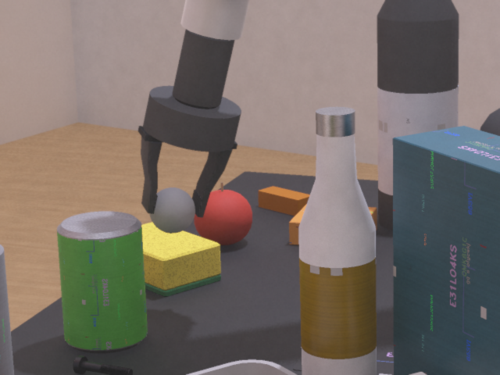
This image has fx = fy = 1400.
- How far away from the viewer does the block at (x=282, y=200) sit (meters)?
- around 1.62 metres
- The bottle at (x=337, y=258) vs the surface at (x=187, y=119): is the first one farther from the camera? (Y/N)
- N
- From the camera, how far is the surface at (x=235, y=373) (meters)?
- around 1.09 metres
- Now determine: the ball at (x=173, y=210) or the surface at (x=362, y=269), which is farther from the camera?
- the ball at (x=173, y=210)
